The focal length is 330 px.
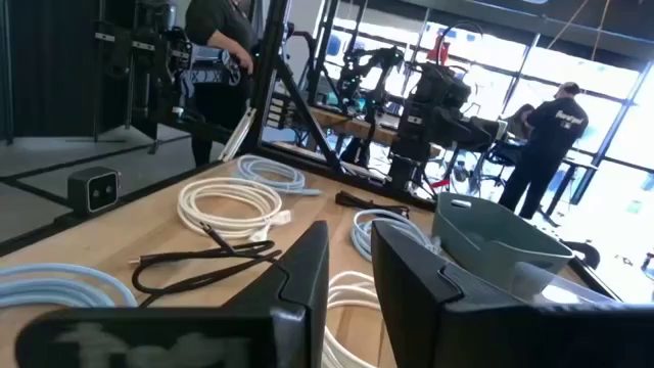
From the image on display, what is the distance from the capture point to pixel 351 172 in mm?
805

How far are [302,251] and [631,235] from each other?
5082 millimetres

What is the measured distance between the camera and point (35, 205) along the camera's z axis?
5.870 feet

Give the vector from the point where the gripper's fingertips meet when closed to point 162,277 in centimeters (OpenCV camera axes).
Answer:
(-17.7, 7.8, 22.8)

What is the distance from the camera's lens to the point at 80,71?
8.029 ft

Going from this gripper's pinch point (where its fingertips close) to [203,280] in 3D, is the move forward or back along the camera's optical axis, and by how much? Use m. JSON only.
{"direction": "forward", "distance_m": 0.231}

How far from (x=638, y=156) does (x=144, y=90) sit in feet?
17.497

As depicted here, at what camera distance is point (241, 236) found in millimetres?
448

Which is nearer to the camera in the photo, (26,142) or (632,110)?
(26,142)

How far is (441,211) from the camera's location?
628mm

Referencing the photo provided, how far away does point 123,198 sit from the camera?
0.448 meters

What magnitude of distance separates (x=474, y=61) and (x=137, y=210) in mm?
5046

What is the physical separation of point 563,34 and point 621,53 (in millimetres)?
675

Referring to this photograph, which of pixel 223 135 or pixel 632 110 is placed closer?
pixel 223 135

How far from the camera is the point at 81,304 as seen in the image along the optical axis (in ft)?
0.895

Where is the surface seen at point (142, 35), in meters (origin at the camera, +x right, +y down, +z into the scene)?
(-0.420, -0.337, 0.754)

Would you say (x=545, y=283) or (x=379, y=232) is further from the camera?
(x=545, y=283)

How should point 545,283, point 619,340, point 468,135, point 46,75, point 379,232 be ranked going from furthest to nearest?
point 46,75 > point 468,135 > point 545,283 > point 379,232 > point 619,340

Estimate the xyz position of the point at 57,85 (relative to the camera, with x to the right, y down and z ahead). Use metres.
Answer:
(-1.910, -0.694, 2.343)

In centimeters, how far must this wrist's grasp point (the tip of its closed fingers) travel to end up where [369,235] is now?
43.7

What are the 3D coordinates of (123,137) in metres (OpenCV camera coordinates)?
(-1.873, -0.419, 3.050)

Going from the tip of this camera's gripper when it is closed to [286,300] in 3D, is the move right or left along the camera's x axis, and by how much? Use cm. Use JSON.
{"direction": "left", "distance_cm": 1.8}

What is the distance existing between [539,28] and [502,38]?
0.429 m

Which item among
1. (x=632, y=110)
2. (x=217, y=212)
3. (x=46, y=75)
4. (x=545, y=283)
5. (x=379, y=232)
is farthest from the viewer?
(x=632, y=110)

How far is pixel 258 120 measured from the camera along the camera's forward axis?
792 mm

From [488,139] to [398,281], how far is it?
56.9 cm

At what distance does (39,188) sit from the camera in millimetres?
1953
